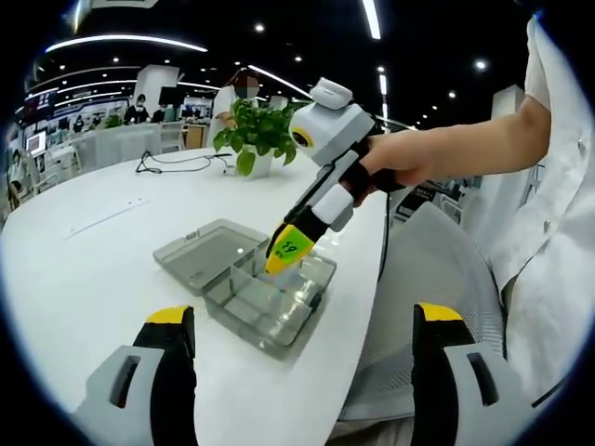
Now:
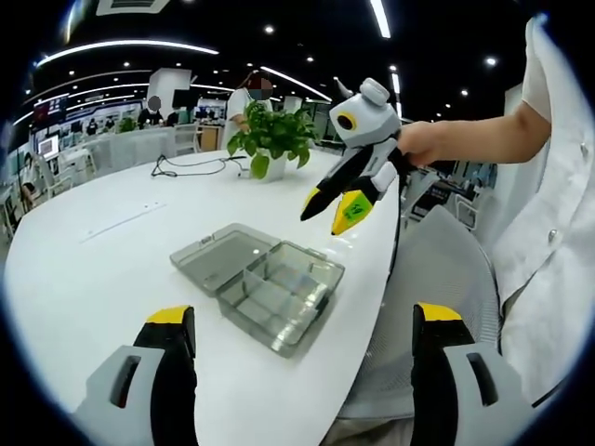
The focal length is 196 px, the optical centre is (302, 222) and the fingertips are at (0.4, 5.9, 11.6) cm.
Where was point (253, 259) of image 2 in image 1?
[239, 257]
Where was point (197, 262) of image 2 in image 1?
[182, 259]
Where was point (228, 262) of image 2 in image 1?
[213, 259]
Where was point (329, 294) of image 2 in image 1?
[322, 291]
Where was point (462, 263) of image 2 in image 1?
[455, 260]
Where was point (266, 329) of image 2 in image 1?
[256, 329]
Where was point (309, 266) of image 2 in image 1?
[298, 262]
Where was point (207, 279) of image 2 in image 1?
[193, 277]
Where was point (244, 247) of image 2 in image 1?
[231, 244]
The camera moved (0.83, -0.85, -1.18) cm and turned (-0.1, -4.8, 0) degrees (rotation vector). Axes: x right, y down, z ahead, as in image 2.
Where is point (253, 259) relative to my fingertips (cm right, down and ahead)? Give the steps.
Match in image 1: (239, 257)
Lens distortion: small
With the camera's turn undone = (239, 257) rotated by (0.1, 4.8, 0) degrees = (257, 256)
Disparity in x = 257 - 253 = 4 px, too small to triangulate
Depth ≈ 30.3 cm
Right of the camera ≈ -7.8 cm
Down from the camera ≈ 6.0 cm
From the fingertips = (right, down, depth) - fingertips = (-7.8, 6.0, 30.3) - (0.4, 5.9, 11.6) = (-8.2, 0.1, 18.7) cm
Between the fingers? no
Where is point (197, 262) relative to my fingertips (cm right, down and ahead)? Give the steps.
Match in image 1: (182, 259)
Lens distortion: too large to triangulate
Depth ≈ 26.9 cm
Right of the camera ≈ -16.2 cm
Down from the camera ≈ 6.3 cm
From the fingertips = (right, down, depth) - fingertips = (-16.2, 6.3, 26.9) - (0.4, 5.9, 11.6) = (-16.6, 0.4, 15.3) cm
Between the fingers? no
